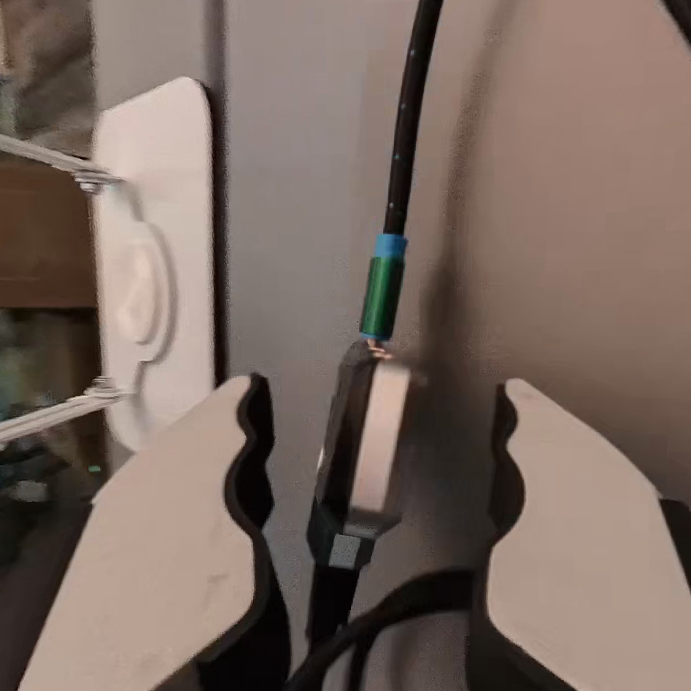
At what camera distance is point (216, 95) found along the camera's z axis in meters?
0.319

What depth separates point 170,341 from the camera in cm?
36.6

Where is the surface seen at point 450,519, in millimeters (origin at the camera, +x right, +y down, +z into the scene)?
(38, 64, 202)

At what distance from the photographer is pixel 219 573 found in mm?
77

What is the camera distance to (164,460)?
101mm

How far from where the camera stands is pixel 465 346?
0.195 m

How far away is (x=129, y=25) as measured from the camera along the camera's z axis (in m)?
0.394

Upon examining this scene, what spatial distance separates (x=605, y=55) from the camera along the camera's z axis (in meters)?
0.159

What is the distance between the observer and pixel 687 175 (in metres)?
0.143

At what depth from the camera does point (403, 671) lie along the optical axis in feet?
0.729
